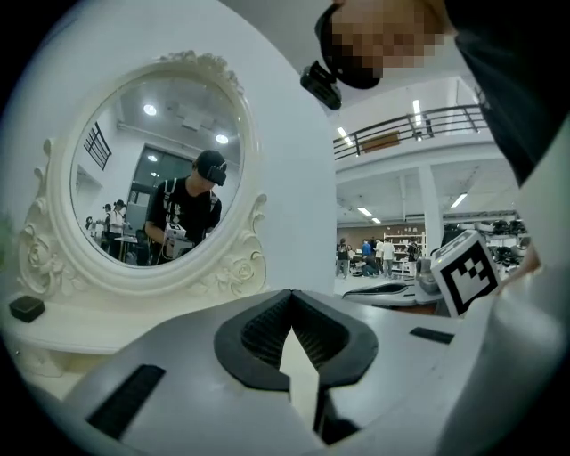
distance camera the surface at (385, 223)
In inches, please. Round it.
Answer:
About 190 in
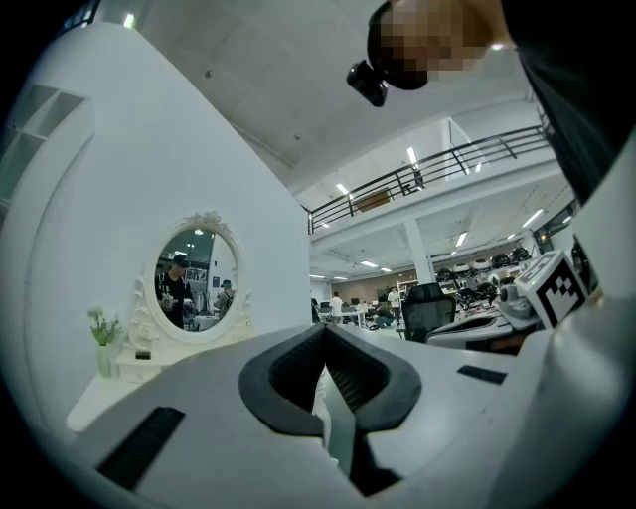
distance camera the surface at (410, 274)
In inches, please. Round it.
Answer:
About 220 in
